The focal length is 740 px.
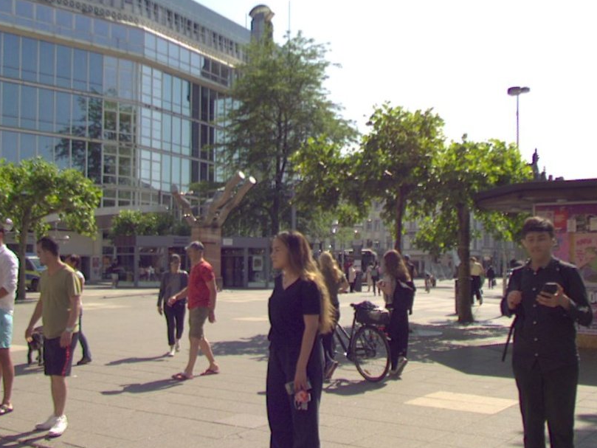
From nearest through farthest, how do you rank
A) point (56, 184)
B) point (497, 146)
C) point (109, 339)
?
point (109, 339) < point (497, 146) < point (56, 184)

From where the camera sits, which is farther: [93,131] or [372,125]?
[93,131]

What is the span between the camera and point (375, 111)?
15651 mm

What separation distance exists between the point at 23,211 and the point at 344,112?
36.7 meters

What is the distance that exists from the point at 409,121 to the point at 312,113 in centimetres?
4698

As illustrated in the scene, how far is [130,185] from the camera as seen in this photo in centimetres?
7111

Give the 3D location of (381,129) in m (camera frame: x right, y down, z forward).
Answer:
(1.74, -1.95, 15.87)

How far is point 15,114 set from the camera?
6395 centimetres

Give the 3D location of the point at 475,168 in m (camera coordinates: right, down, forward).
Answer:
(3.38, -1.03, 14.45)

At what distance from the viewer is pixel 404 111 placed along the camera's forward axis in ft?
51.7

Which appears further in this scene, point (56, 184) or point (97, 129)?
point (97, 129)

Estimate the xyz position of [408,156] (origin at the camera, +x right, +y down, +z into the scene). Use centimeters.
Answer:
(211, -126, 1448)

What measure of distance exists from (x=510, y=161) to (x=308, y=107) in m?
45.2

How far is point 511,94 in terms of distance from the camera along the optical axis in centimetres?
4568

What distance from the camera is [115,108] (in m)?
70.5

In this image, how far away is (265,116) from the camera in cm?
7007

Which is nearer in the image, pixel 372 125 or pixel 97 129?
pixel 372 125

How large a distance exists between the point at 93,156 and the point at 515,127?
40160mm

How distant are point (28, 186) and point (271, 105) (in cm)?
3267

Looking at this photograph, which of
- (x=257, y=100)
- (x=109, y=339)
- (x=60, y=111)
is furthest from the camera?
(x=60, y=111)

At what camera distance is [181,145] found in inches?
3081

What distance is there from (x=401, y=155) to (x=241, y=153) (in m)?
47.3

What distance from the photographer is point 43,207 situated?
105 ft
